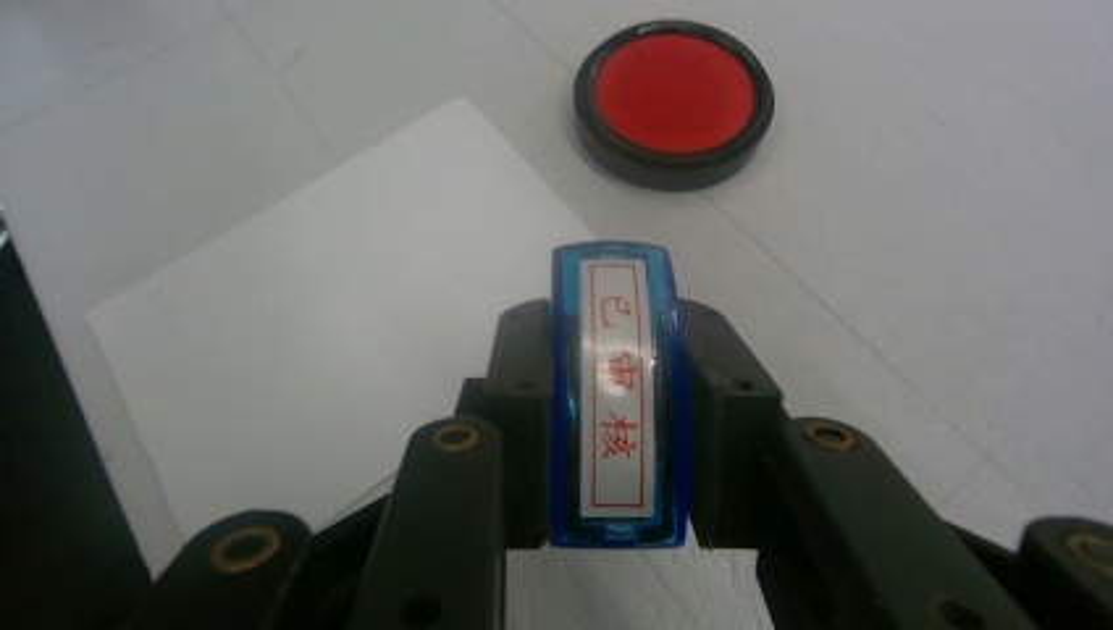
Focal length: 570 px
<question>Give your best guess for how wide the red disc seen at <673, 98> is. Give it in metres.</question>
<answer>Roughly 0.055 metres.</answer>
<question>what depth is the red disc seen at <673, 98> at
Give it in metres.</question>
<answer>Roughly 0.198 metres.</answer>
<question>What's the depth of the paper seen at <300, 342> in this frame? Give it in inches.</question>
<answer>Roughly 7.0 inches.</answer>
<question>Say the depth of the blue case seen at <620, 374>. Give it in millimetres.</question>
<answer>Roughly 86 millimetres.</answer>
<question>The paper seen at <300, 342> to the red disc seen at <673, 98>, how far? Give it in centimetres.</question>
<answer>Roughly 14.8 centimetres.</answer>
